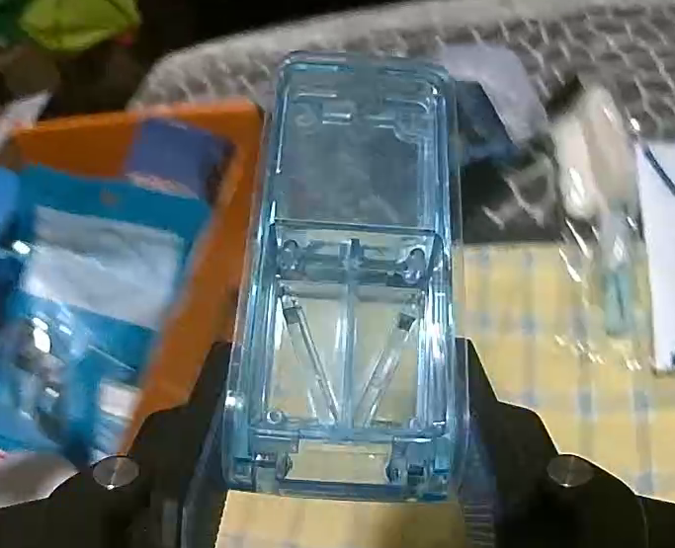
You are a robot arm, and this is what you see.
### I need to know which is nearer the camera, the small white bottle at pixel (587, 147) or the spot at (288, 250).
The spot at (288, 250)

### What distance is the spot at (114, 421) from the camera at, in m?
0.262 m

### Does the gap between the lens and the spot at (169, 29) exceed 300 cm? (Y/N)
N

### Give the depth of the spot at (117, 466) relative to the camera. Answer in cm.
8.2 cm

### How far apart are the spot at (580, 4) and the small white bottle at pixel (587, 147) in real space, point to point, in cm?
24.0 cm

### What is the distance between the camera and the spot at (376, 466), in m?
0.101 m

